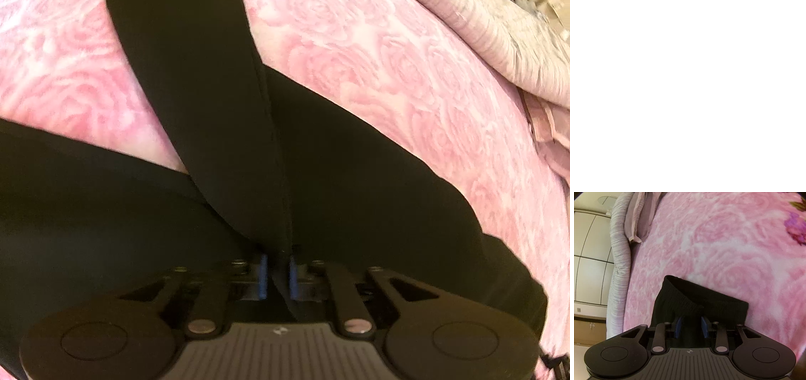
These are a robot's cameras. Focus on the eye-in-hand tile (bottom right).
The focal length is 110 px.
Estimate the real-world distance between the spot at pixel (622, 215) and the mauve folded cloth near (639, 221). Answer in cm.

approximately 14.8 centimetres

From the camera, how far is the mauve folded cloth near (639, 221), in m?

approximately 0.510 metres

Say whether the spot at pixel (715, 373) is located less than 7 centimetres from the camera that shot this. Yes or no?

yes

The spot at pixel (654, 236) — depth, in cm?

approximately 46.6 centimetres

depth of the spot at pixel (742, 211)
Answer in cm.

approximately 14.5 centimetres

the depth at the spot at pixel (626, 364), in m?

approximately 0.039 metres

